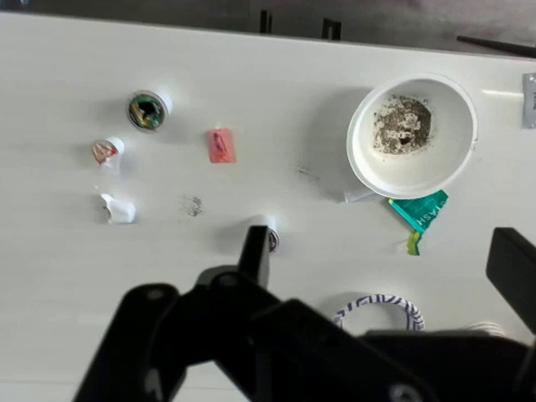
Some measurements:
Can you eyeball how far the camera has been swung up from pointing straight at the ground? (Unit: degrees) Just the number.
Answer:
26
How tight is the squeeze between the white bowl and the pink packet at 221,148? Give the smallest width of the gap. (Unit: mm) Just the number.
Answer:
146
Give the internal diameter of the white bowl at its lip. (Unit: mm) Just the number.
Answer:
140
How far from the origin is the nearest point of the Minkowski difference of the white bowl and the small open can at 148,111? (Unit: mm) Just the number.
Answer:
207
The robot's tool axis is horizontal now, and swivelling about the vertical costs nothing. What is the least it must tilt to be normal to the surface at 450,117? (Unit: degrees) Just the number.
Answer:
25
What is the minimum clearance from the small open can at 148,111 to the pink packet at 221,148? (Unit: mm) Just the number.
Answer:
50
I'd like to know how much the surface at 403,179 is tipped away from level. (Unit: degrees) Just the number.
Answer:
70
